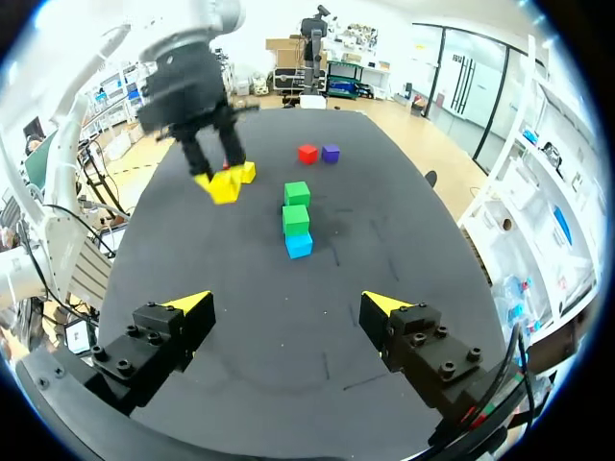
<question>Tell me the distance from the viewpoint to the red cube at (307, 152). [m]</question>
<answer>0.411 m.</answer>
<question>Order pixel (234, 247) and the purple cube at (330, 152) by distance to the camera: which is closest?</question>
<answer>Pixel (234, 247).</answer>
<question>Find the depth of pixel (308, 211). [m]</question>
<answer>0.342 m.</answer>
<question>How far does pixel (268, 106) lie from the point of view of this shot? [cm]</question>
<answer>278.3 cm.</answer>
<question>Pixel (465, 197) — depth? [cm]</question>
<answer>162.3 cm.</answer>
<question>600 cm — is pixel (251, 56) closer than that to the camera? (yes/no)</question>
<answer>Yes.</answer>
